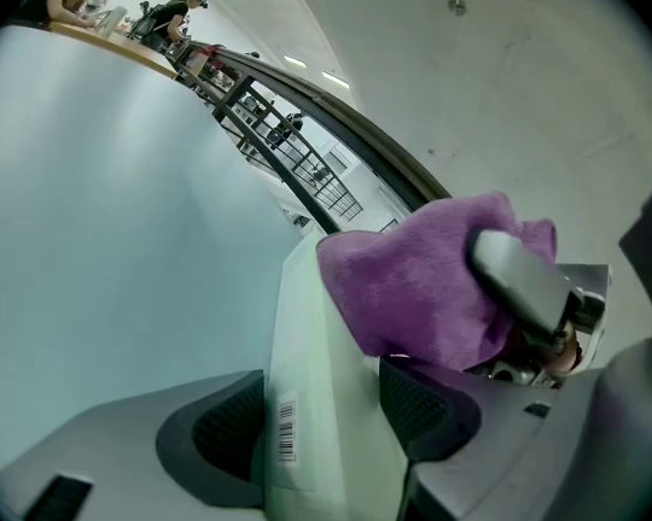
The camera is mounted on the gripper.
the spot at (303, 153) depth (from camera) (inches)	136.2
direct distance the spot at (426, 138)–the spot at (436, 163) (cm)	65.7
